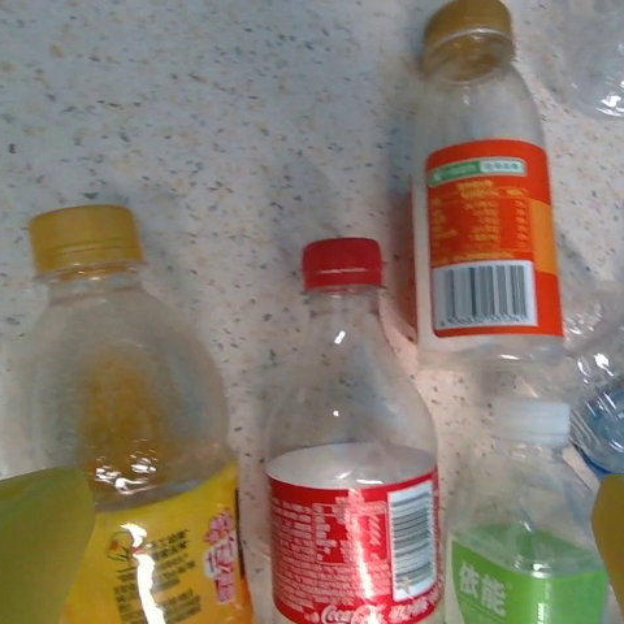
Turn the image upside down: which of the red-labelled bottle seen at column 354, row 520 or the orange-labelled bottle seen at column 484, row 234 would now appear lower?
The orange-labelled bottle
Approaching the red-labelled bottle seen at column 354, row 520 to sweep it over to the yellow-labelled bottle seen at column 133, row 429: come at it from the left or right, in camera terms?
Right
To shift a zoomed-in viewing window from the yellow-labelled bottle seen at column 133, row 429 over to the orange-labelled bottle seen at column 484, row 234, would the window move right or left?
Right
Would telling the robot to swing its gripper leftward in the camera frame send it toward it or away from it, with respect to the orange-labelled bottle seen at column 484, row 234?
Away from it
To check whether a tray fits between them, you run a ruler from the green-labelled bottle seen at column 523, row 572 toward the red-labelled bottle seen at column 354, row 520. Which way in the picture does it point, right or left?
Left
